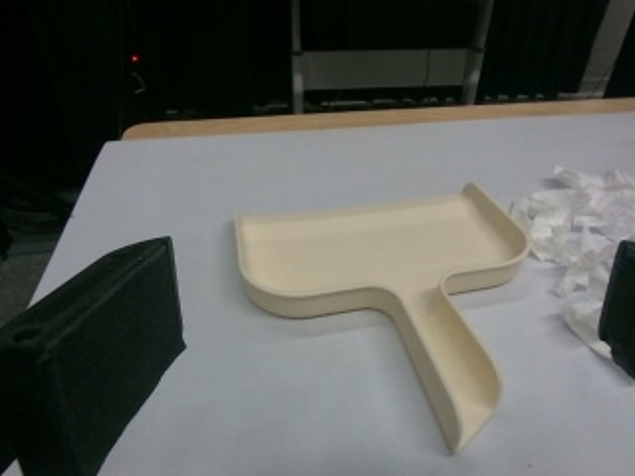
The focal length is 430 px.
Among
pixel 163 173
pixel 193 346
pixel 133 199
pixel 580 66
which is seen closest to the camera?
pixel 193 346

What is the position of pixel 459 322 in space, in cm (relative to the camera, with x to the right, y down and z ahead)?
(6.9, 4.1, 20.6)

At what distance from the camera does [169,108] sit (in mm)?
1800

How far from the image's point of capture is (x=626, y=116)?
1.575ft

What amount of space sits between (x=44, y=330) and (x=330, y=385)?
0.494 ft

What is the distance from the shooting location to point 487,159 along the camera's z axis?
1.250 ft

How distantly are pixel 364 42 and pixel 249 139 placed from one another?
4.562ft

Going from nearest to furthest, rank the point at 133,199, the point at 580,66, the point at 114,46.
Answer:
the point at 133,199 → the point at 114,46 → the point at 580,66

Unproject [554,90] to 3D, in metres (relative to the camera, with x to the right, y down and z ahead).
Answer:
(1.278, -0.798, 2.221)

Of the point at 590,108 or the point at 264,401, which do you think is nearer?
the point at 264,401

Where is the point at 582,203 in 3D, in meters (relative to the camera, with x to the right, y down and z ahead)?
(0.203, -0.027, 0.315)

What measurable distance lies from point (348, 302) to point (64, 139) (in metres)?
1.338

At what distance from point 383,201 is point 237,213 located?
0.359ft

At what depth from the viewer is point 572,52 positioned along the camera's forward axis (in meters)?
2.108

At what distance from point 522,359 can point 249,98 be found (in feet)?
5.459

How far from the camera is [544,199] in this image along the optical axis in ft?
1.048

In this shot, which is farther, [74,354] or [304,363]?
[304,363]

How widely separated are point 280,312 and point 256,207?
111 mm

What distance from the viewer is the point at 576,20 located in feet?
6.600

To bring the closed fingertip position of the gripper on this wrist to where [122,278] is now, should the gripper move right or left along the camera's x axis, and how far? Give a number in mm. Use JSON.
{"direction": "left", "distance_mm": 51}

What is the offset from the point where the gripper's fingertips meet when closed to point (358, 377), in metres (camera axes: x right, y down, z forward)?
(0.000, 0.058, 0.086)

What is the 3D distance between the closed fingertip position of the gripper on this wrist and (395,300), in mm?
112

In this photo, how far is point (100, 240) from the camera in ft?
0.938

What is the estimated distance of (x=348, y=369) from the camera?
20.1 cm

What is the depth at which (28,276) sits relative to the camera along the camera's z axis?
4.068 feet

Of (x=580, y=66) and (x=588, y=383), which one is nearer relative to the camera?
(x=588, y=383)

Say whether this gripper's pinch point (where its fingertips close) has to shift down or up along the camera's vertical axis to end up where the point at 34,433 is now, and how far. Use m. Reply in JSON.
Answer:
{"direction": "down", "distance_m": 0.019}
